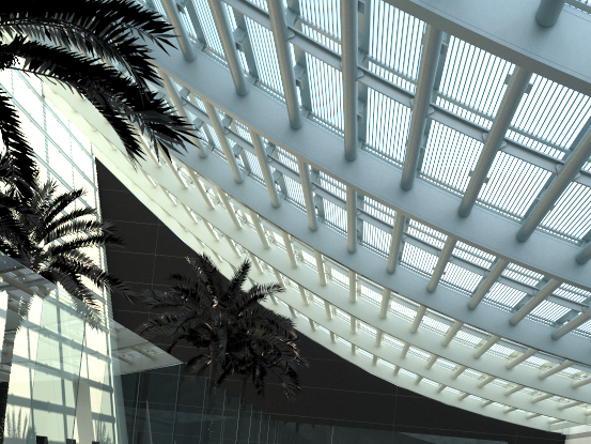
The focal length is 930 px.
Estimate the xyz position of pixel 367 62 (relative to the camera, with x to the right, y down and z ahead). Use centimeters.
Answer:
(89, -191, 1200)

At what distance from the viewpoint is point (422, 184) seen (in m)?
14.4

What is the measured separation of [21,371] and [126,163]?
84.2 ft

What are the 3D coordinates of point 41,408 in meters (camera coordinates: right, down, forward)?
(-2.57, 1.87, 9.48)

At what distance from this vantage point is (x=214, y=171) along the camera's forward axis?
829 inches

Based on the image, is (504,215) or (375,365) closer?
(504,215)

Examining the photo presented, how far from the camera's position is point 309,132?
14689 millimetres

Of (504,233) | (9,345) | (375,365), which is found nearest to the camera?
(9,345)

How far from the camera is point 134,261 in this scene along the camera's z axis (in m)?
40.1

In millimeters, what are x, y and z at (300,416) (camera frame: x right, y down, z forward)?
(172, 7953, 37988)

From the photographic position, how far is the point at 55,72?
982 cm

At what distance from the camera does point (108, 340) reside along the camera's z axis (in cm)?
1181

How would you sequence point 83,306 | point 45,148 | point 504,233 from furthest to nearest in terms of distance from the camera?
point 45,148 > point 504,233 > point 83,306

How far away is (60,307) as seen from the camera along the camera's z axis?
998 centimetres

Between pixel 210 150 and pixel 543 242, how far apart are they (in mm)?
9217

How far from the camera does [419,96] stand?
10986 millimetres

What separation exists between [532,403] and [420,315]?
10.3 metres

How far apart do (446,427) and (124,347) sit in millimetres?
27139

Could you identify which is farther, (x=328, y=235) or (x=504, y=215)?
(x=328, y=235)

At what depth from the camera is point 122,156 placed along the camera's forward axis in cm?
3423

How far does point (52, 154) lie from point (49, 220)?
14.3 m

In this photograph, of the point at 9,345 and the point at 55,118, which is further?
the point at 55,118

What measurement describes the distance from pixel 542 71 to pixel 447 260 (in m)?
8.92
